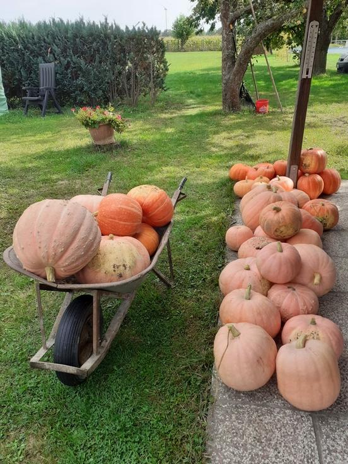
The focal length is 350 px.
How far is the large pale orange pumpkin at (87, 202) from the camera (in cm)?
246.7
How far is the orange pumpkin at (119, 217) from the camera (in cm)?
225.4
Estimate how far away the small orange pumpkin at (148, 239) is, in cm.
241.4
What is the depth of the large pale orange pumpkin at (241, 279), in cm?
241.4
